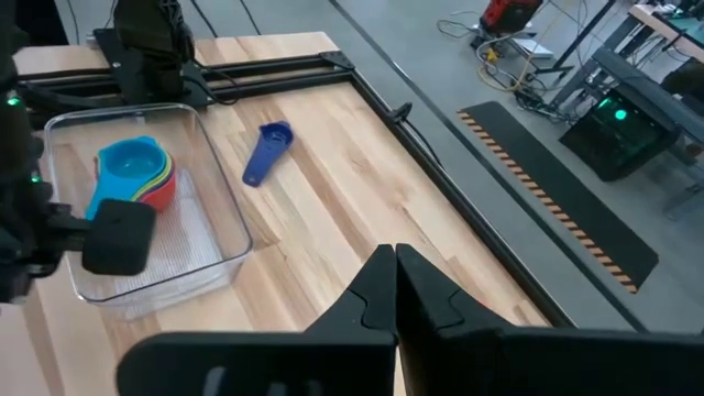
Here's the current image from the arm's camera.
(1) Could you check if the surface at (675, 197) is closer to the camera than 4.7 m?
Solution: Yep.
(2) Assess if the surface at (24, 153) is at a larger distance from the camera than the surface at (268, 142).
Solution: Nope.
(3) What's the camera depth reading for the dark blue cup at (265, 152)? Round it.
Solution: About 0.6 m.
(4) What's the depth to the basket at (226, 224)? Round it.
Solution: About 0.5 m.
